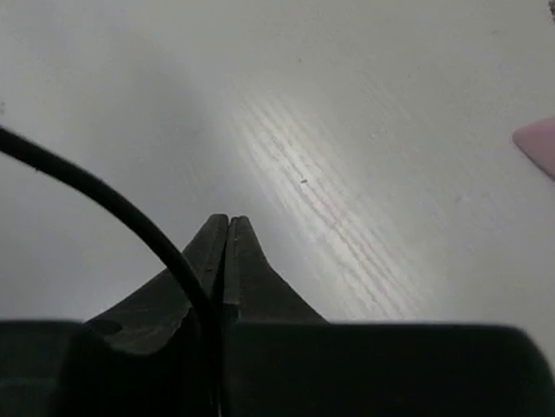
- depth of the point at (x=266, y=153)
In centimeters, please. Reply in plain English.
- The point at (x=266, y=153) has a depth from the camera of 29.3 cm.
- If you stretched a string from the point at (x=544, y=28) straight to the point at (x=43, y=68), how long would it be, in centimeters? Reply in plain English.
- The point at (x=544, y=28) and the point at (x=43, y=68) sit about 30.1 cm from each other.
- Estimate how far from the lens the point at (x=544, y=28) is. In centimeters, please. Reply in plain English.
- The range from the camera to the point at (x=544, y=28) is 27.7 cm.
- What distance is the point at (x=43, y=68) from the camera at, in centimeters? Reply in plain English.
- Relative to the camera, the point at (x=43, y=68) sits at a depth of 34.9 cm.
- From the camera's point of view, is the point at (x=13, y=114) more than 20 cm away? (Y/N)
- Y
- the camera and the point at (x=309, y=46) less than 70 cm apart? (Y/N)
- Y
